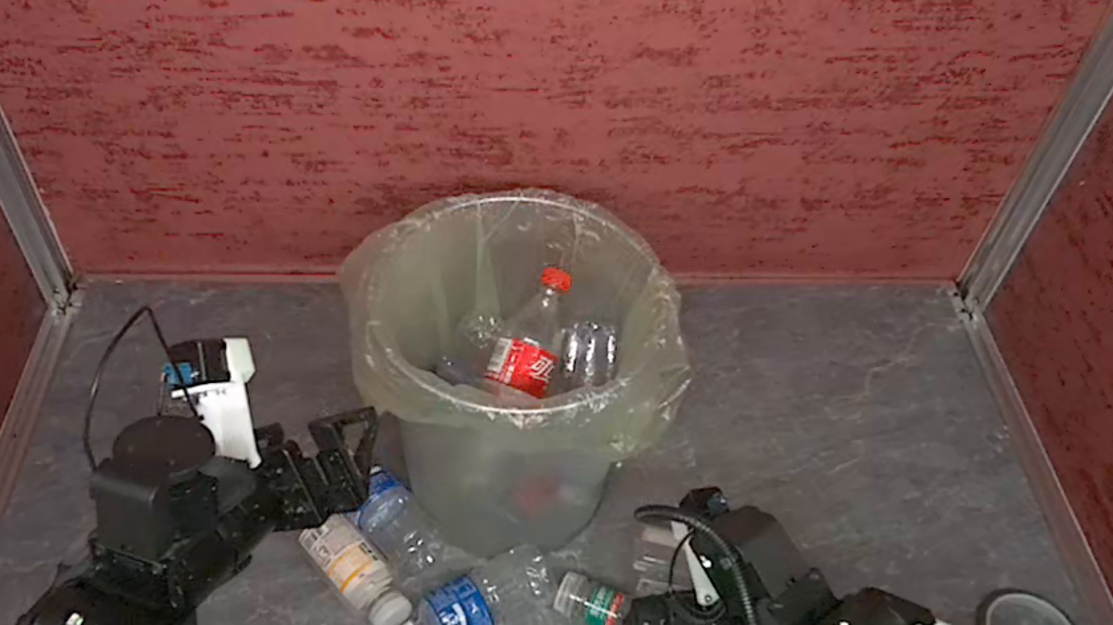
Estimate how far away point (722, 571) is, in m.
0.681
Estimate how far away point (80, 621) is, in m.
0.537
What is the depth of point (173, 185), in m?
1.164
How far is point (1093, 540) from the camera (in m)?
1.061
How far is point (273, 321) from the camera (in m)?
1.211
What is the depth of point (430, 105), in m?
1.059
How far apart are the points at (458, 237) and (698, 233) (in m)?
0.414
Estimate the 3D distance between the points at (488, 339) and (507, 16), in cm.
32.8
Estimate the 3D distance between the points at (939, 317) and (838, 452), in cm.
27.1
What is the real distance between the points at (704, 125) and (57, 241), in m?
0.812
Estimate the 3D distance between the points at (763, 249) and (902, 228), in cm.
16.8
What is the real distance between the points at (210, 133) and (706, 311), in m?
0.634
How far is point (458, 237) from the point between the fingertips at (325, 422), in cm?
25.0
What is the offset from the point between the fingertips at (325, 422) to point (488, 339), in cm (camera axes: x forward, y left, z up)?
21.9, -13.1, 7.2
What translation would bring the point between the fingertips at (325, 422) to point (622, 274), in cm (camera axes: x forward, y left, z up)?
14.2, -25.5, 13.0
